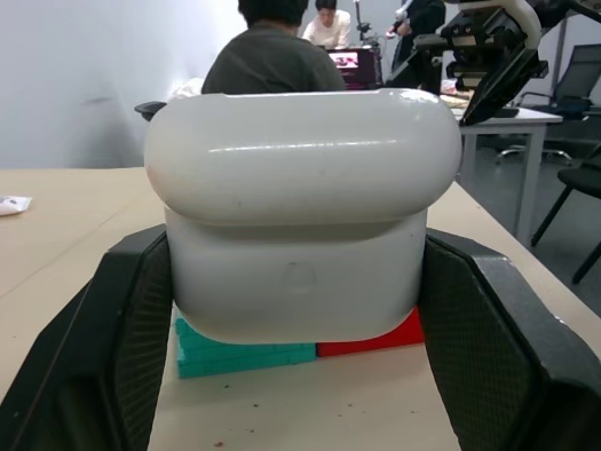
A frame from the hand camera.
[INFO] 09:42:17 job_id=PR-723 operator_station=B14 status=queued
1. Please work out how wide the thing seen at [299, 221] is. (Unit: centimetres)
Around 4.9 centimetres
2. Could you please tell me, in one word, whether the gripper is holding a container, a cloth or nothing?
Container
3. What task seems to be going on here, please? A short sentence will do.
The gripper seems to be picking up or moving an object over a table.
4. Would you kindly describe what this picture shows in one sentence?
A gripper with black fingers holds a glossy white object with a rounded top above a light-coloured table, with teal and red items behind it and people in the background of the room.
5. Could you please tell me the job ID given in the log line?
The job ID in the log line is PR-723.
